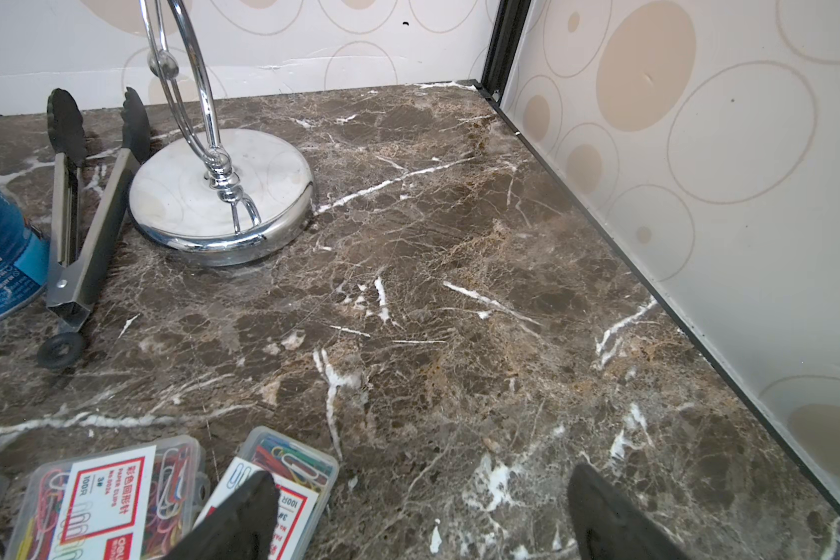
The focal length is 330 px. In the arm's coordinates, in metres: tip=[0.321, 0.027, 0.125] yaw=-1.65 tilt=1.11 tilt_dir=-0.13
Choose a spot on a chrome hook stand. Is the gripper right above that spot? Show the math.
Chrome hook stand: pixel (177, 216)
Where the gripper would land: (404, 524)
Error right in the picture ≈ -0.184 m
Error up in the picture ≈ 0.181 m
Picture right, in the arm's axes = (cos(yaw), sin(yaw)) = (cos(-1.65), sin(-1.65)) = (-0.079, -0.997)
Picture up, in the arm's axes = (-sin(yaw), cos(yaw)) = (0.997, -0.079)
Move = error right × picture right + error up × picture up = -0.184 × (-0.079, -0.997) + 0.181 × (0.997, -0.079) = (0.195, 0.169) m
Goal = tip + move = (0.321, 0.027) + (0.195, 0.169) = (0.516, 0.196) m
Distance to move = √(0.195² + 0.169²) = 0.258 m
Lined up (within 0.02 m)? 0.258 ≥ 0.02, so no
